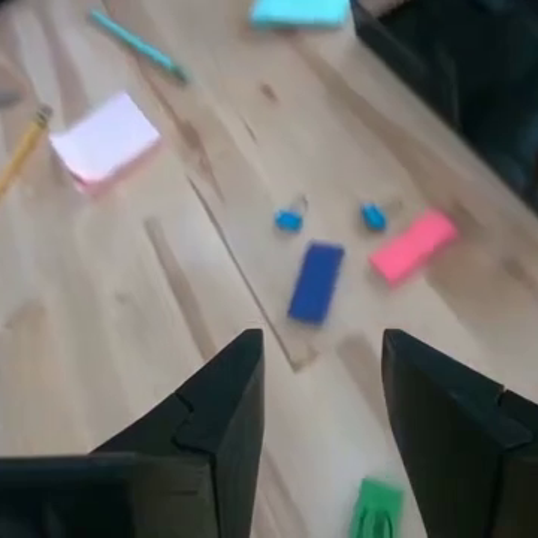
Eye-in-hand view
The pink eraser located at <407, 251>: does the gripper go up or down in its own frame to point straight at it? For pointing at the pink eraser located at <407, 251>, the required vertical shift in the gripper's frame is down.
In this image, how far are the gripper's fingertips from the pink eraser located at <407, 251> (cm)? 17.0cm from the fingertips.
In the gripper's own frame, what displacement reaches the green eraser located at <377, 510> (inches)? Move the gripper 1.2in right, 4.9in down and 2.8in forward.
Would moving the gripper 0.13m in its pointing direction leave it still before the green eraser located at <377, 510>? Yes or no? No
